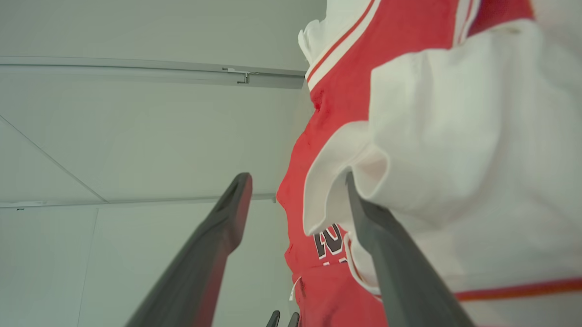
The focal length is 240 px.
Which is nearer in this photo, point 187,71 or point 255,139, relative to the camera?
point 187,71

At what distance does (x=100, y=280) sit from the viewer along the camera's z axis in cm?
112.4

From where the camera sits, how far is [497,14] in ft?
0.30

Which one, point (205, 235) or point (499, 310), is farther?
point (499, 310)

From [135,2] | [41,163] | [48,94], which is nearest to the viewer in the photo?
[135,2]

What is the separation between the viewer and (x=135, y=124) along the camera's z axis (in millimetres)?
797

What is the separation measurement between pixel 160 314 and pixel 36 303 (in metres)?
1.58

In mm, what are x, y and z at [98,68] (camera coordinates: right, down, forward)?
(-497, -246, 603)

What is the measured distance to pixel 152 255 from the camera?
1216 millimetres

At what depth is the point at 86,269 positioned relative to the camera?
3.688 ft

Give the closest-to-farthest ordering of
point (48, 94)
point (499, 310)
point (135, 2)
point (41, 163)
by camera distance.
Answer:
point (499, 310) < point (135, 2) < point (48, 94) < point (41, 163)

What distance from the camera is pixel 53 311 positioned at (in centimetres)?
103.4

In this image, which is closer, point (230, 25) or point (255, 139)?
point (230, 25)

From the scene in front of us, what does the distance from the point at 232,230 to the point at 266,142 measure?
917 millimetres

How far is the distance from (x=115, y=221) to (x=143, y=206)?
0.14 metres

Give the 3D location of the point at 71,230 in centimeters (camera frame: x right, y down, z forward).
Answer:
(-107.5, 32.9, 115.3)

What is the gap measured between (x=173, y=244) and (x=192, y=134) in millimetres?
693

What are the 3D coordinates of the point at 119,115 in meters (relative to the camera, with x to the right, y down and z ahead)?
(-0.544, -0.152, 0.752)

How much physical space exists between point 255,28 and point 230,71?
14.7cm

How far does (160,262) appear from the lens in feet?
3.97

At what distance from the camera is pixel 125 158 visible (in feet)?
3.10

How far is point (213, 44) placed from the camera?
609mm

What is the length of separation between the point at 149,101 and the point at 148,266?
2.910ft
